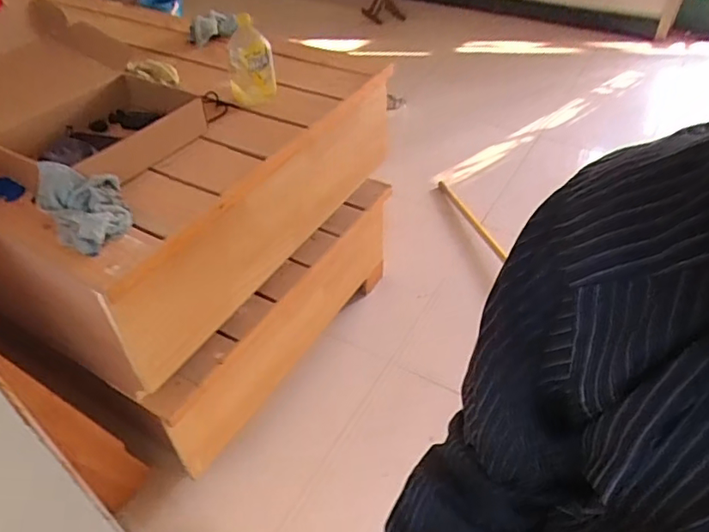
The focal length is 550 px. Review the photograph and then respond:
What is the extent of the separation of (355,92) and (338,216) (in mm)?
361

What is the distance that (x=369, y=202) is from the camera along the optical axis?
165.0 cm

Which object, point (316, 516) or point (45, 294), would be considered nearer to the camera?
point (45, 294)

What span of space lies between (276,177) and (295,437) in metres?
0.743

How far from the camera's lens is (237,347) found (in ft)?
4.109

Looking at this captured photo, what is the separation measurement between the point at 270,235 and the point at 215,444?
53.4 centimetres

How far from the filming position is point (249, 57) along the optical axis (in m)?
1.163

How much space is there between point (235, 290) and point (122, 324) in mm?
313

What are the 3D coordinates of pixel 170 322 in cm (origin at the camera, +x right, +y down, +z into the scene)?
(-35.9, 11.0, 106.6)

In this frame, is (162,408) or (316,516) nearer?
(162,408)

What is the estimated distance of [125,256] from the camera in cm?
91.8

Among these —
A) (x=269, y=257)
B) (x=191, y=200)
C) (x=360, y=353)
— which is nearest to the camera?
(x=191, y=200)

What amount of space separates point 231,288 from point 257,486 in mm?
563

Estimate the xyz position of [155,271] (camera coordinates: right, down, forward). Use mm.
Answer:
(-347, 10, 955)

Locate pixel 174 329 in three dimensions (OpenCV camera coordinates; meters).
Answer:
(-0.358, 0.127, 1.087)

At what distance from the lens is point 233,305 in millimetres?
1258

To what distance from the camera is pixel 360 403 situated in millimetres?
1600

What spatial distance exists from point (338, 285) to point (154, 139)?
69.7 centimetres

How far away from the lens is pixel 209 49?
4.674 ft

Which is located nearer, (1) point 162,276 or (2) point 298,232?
(1) point 162,276

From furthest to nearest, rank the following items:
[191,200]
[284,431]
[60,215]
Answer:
[284,431] > [191,200] > [60,215]

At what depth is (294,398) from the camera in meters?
1.540

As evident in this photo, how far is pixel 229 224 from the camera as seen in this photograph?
42.78 inches
